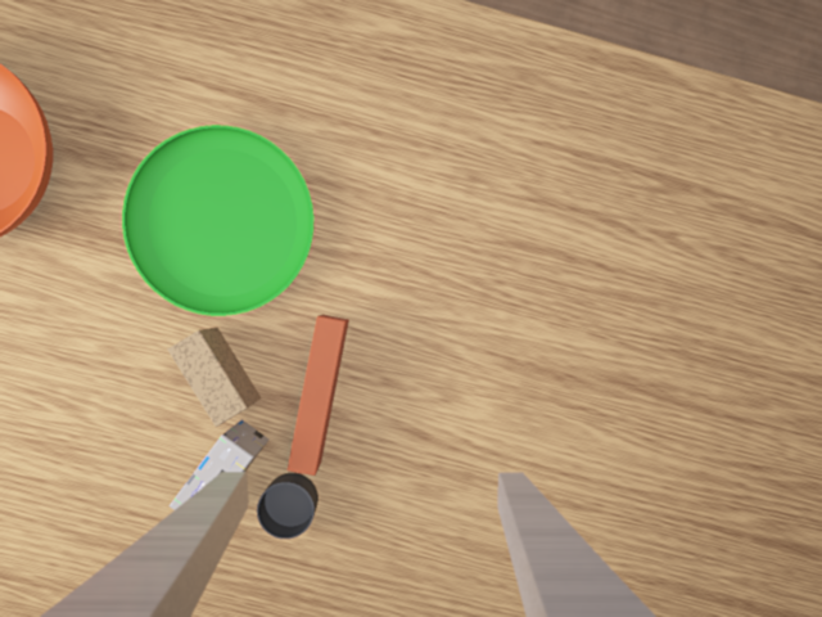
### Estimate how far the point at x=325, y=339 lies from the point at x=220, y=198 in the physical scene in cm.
14.0 centimeters

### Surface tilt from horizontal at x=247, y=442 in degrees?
90°

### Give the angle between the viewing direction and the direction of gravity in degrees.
2°

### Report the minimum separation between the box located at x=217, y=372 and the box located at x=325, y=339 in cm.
3.5 centimeters

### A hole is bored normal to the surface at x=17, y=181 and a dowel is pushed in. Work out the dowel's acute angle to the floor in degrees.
90°

